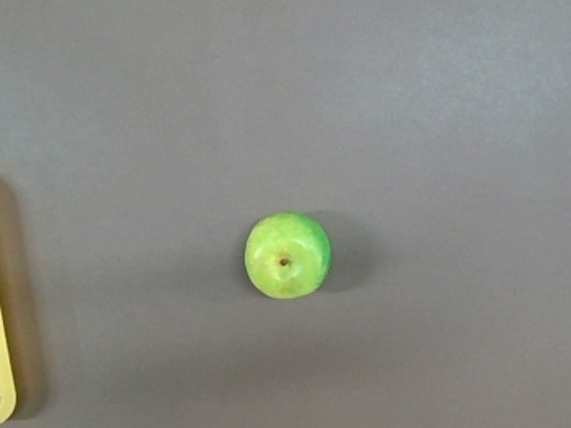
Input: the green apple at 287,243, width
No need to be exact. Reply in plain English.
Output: The real-world width of the green apple at 287,243 is close to 8 cm.
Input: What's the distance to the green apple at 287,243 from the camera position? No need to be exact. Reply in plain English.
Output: The green apple at 287,243 is at a depth of 57 cm.
